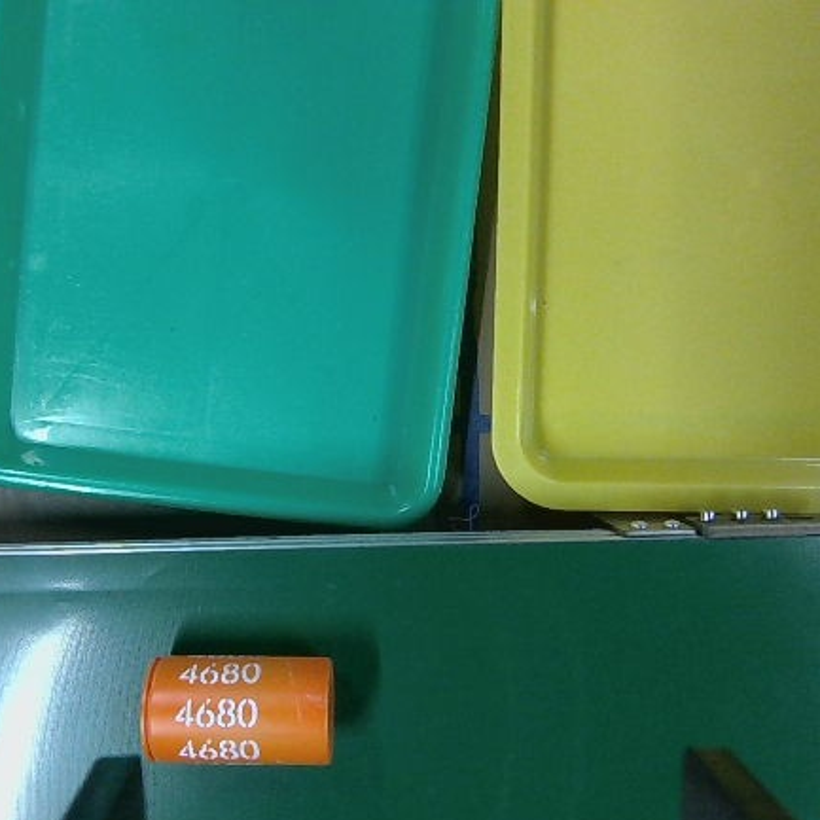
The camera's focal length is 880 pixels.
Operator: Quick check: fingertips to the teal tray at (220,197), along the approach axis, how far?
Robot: 315 millimeters
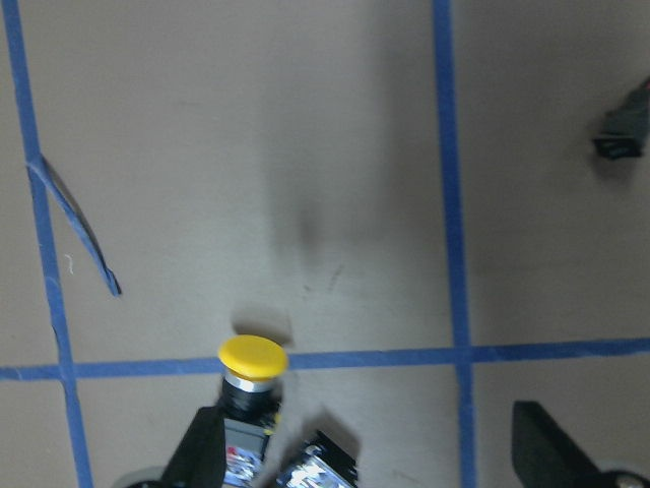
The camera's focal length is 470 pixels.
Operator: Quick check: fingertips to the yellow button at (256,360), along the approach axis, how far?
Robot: 92 millimeters
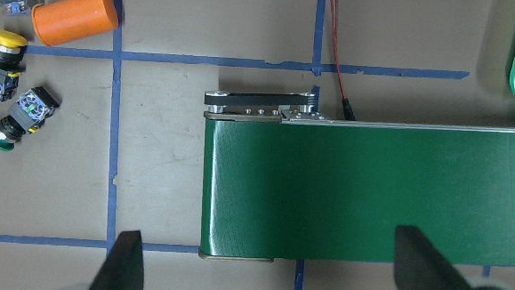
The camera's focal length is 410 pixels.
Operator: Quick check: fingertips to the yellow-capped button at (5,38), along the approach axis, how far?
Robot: 312 millimeters
